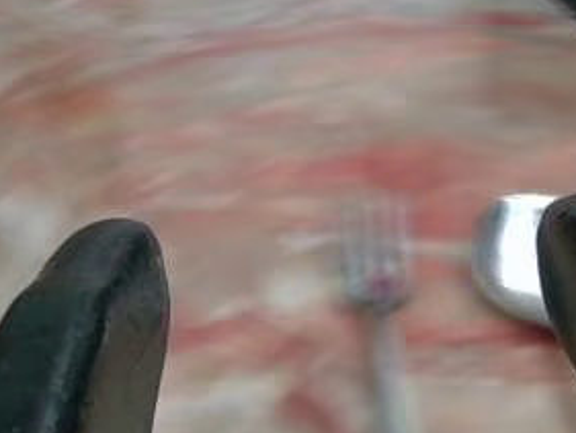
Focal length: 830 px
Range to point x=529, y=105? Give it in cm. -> about 42 centimetres
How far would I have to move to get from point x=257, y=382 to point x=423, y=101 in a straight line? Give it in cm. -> about 24 centimetres
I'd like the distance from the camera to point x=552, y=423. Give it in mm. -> about 216 millimetres
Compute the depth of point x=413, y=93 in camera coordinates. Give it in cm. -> about 44 centimetres
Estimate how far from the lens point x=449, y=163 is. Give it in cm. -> about 36 centimetres
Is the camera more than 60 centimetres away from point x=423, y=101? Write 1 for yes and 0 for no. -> 0
